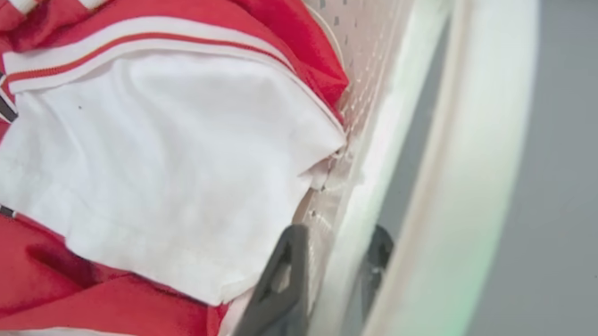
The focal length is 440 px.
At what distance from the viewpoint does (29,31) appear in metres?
0.216

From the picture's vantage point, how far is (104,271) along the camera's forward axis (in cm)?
21.0

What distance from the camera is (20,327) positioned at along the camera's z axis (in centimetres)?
19.3

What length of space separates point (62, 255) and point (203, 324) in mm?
73

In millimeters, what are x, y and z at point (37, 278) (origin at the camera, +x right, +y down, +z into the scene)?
(-118, 50, 201)

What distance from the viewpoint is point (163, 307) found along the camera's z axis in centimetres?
20.5

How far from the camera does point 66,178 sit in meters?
0.202

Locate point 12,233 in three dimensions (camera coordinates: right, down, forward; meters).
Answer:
(-0.128, 0.029, 0.202)

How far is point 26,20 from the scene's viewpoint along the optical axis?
220 millimetres

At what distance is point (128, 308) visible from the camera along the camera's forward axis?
202 mm

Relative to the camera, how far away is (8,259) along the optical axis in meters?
0.199

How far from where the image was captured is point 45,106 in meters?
0.205

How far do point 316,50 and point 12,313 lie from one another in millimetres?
186

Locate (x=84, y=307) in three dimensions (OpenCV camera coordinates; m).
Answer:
(-0.096, 0.063, 0.198)
